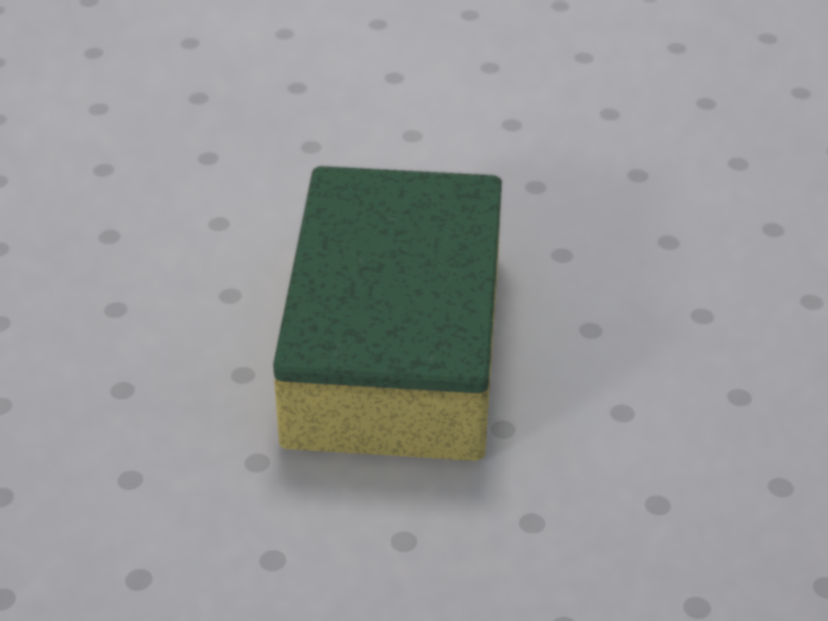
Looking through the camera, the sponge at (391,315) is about 48 centimetres away.
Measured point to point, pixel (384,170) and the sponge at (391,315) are 7 centimetres apart.
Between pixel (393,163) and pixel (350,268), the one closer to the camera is pixel (350,268).
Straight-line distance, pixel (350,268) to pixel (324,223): 2 centimetres.
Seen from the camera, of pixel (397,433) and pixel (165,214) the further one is pixel (165,214).
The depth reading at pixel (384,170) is 53 centimetres.
